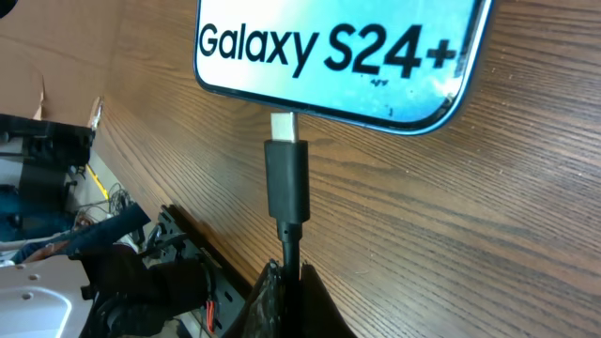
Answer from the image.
Question: Figure out the depth difference between the spot at pixel (205, 275) and the closer spot at pixel (487, 250)
Answer in millimeters. Answer in JSON.
Answer: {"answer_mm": 141}

Question: Figure out the depth difference between the spot at pixel (213, 176) and the closer spot at pixel (476, 292)
Answer in millimeters. Answer in JSON.
Answer: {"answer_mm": 210}

Question: Figure out the depth difference between the spot at pixel (238, 106) and the closer spot at pixel (391, 65)
Answer in millimeters. Answer in JSON.
Answer: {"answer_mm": 360}

Question: I need the actual distance from the spot at pixel (238, 106) to the spot at pixel (476, 292), not the on-screen one. Answer in millimeters. Answer in JSON.
Answer: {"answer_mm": 333}

